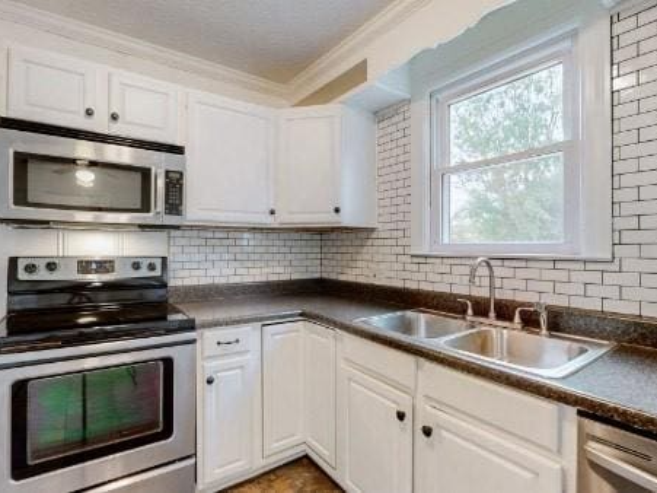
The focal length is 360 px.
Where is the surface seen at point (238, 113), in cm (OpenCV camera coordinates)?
(-58, -84, 218)

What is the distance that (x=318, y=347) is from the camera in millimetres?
1935

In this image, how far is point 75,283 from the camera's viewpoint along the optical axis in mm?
1756

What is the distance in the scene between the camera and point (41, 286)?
1.67 m

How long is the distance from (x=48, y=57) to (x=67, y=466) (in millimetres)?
1845

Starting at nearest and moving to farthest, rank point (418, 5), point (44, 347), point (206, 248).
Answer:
point (44, 347) → point (418, 5) → point (206, 248)

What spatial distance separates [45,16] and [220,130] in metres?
1.08

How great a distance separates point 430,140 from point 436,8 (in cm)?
68

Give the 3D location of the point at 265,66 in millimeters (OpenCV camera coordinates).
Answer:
(-446, -1247, 2425)

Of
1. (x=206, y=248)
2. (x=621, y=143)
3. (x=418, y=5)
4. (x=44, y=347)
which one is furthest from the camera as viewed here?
(x=206, y=248)

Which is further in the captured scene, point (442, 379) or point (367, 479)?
point (367, 479)

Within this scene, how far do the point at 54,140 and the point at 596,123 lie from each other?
2321mm

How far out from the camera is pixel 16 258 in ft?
5.34

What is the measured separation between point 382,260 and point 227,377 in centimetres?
124

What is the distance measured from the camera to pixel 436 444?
135 cm

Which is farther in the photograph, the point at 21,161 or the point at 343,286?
the point at 343,286

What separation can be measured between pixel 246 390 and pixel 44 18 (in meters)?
2.28

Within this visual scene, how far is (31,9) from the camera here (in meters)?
1.71

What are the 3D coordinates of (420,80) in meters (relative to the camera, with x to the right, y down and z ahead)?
(0.53, -0.98, 2.19)

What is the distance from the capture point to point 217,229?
2.40 m

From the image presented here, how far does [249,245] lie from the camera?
2561mm

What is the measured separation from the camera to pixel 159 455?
5.02 ft

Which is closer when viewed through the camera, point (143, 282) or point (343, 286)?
point (143, 282)
